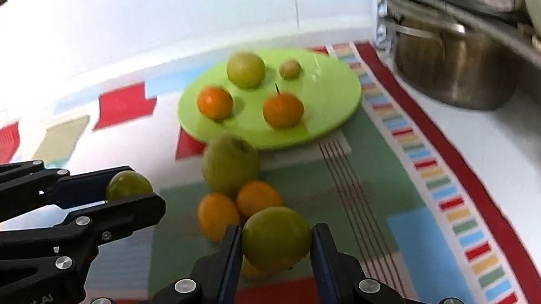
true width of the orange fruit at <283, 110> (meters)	0.040
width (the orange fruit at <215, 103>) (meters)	0.041
